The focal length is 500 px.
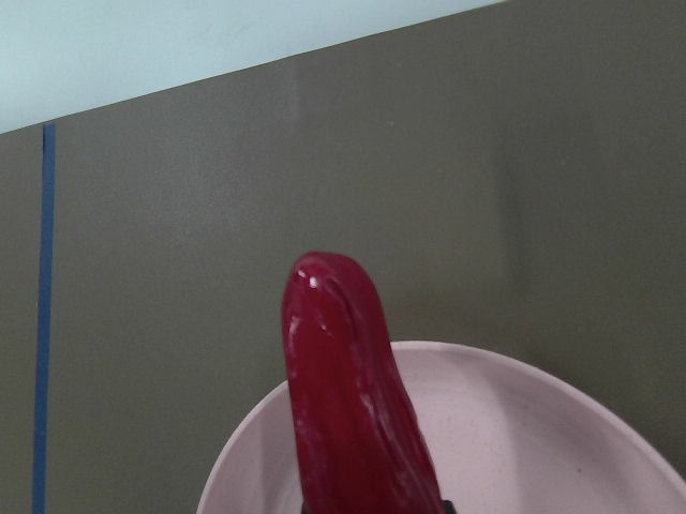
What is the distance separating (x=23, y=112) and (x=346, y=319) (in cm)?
47.1

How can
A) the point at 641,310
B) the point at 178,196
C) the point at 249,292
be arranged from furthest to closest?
the point at 178,196
the point at 249,292
the point at 641,310

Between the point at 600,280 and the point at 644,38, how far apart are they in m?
0.099

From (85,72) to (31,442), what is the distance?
319 millimetres

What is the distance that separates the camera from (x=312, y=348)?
144 millimetres

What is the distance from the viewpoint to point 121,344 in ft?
0.913

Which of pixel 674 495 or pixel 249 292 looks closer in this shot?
pixel 674 495

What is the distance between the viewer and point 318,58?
25.2 cm

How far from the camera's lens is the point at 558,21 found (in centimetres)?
21.1

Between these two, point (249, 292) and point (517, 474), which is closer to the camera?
point (517, 474)

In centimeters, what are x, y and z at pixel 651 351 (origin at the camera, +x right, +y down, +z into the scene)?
(11.5, 3.5, 18.6)

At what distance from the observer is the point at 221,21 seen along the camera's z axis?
397mm

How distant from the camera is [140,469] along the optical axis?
264 mm

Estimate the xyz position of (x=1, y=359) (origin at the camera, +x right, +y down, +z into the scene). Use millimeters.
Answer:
(-214, 63, 311)

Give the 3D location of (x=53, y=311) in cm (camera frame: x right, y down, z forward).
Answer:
(-17.5, 3.1, 30.0)

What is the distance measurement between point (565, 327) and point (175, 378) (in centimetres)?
19.2

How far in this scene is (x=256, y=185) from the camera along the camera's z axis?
25.7 cm

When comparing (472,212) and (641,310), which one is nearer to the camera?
(641,310)

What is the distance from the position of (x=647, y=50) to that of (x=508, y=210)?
82 mm

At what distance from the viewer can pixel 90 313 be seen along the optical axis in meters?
0.289

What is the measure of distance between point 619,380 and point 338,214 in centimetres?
13.6

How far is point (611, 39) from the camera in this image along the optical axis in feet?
0.666

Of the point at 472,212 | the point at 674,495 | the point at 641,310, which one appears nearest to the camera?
the point at 674,495
